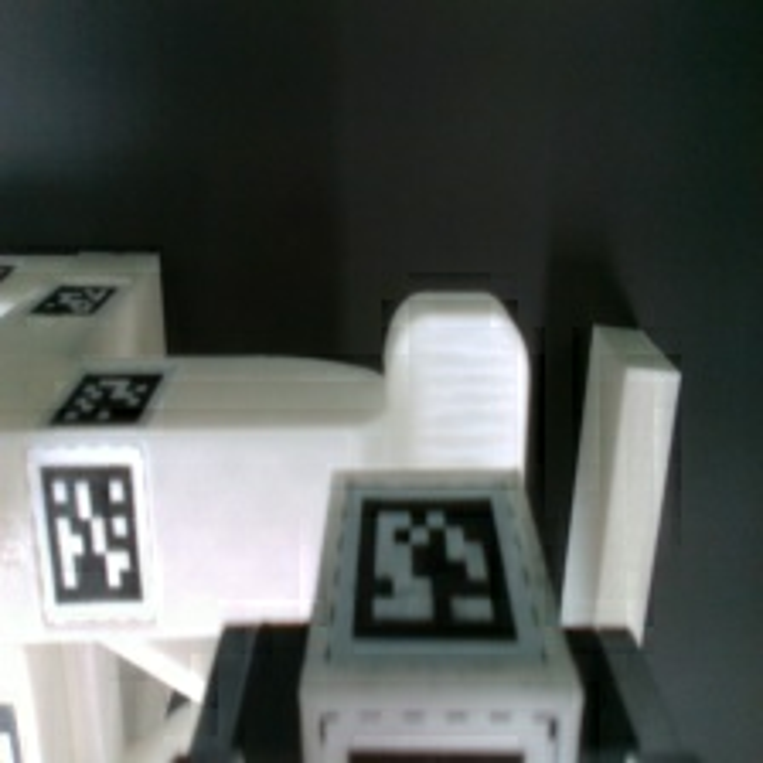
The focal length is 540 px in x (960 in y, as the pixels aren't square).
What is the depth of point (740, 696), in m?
0.266
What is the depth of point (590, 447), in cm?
23.1
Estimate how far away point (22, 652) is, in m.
0.131
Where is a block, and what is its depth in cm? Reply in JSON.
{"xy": [631, 390], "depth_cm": 20.4}
